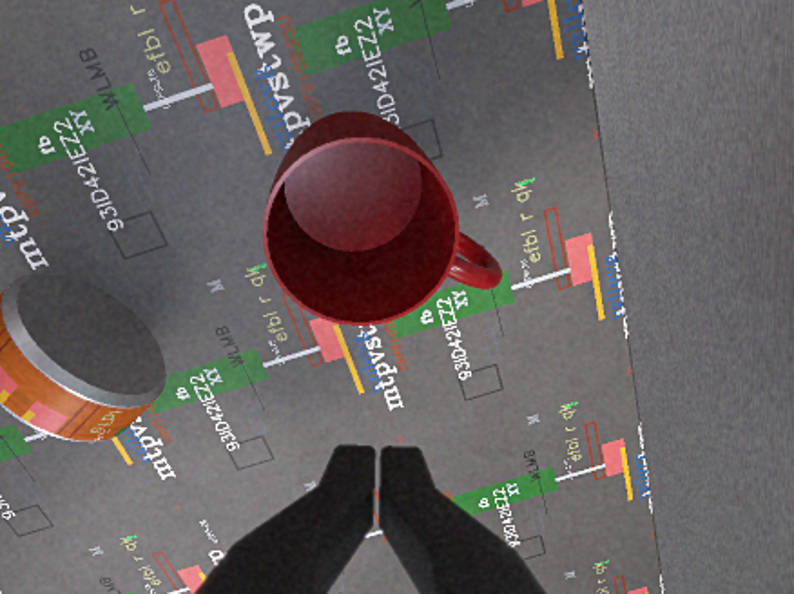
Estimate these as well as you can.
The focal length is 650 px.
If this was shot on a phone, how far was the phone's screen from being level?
25°
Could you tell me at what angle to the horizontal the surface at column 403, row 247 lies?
86°
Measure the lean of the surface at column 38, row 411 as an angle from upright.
88°
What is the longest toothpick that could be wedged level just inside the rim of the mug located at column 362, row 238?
7.5 cm
